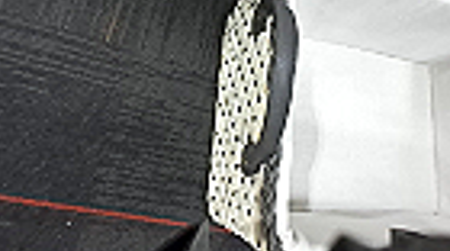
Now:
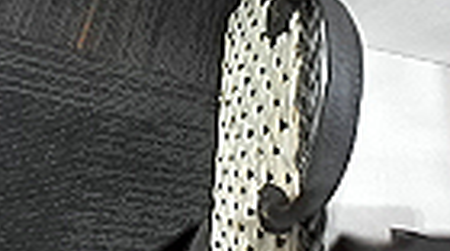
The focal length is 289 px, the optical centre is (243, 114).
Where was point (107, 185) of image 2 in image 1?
[128, 149]
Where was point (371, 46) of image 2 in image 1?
[344, 43]
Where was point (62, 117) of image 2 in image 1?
[94, 94]
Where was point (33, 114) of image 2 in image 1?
[72, 91]
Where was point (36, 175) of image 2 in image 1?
[75, 138]
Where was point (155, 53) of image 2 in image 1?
[167, 46]
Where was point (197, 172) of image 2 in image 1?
[198, 142]
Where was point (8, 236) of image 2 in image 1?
[54, 182]
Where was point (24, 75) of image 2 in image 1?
[65, 60]
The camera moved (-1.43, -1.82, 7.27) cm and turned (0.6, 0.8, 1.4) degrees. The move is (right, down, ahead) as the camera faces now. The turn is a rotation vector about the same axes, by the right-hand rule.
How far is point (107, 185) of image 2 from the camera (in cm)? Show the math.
Same point in image 1: (128, 149)
Lens distortion: small
Without the rotation = (128, 149) rotated by (-0.6, -0.8, -1.4) degrees = (124, 155)
Parallax in y = 155 - 185 = -30 px
Pixels from centre = 155 - 114 = 41 px
Depth = (focal length * move down - pixels from centre * move ahead) / parallax = (289 * (-1.82) - 41 * 7.27) / (-30) = (-525.98 - 298.07) / (-30) = -824.05 / (-30) = 27.5 cm
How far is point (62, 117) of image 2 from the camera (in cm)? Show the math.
Same point in image 1: (94, 94)
Lens distortion: small
Without the rotation = (94, 94) rotated by (-0.6, -0.8, -1.4) degrees = (89, 101)
Parallax in x = 89 - 62 = 27 px
Pixels from centre = 89 - 243 = -154 px
Depth = (focal length * move right - pixels from centre * move ahead) / parallax = (289 * (-1.43) - (-154) * 7.27) / 27 = (-413.27 - (-1119.58)) / 27 = 706.31 / 27 = 26.2 cm
